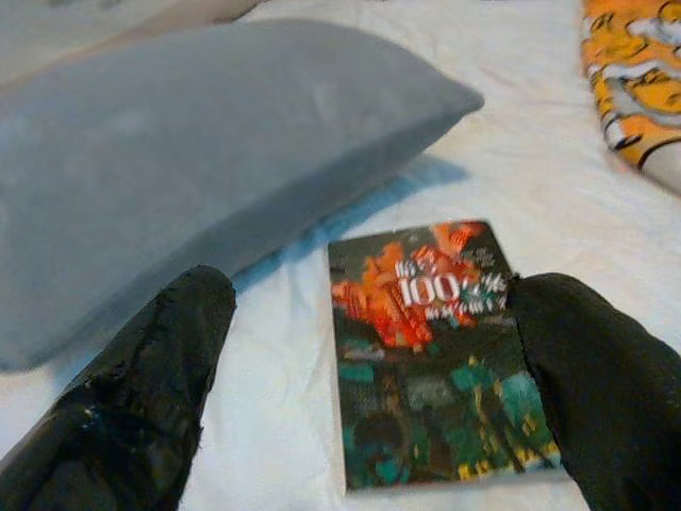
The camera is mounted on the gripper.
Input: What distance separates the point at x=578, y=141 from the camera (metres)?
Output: 0.500 metres
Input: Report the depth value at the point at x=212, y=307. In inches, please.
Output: 3.6 inches
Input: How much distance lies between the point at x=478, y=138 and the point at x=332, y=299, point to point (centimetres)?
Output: 29.9 centimetres
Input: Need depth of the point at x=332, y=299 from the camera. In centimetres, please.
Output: 33.1 centimetres
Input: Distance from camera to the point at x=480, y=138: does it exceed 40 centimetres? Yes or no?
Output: yes
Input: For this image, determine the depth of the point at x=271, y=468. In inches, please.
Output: 10.0 inches
